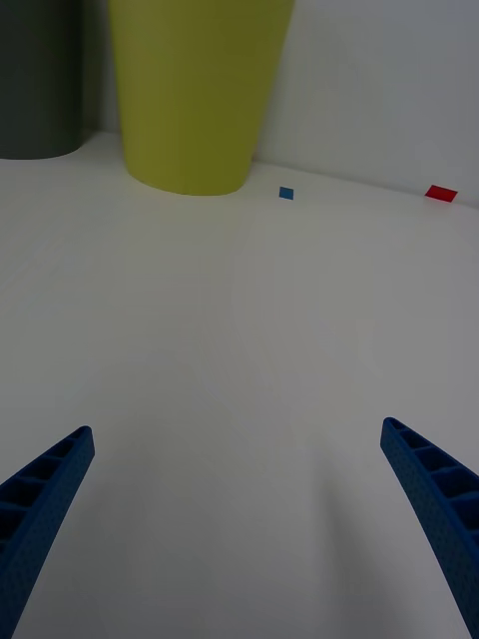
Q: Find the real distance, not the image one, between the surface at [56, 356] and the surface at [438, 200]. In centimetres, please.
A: roughly 60.4 centimetres
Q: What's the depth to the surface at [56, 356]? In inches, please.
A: roughly 9.5 inches
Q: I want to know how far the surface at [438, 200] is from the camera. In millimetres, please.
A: roughly 610 millimetres
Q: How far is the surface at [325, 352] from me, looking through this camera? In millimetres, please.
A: roughly 286 millimetres
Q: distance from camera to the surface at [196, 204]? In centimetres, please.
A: roughly 44.4 centimetres
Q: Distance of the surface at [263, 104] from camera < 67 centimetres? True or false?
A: true
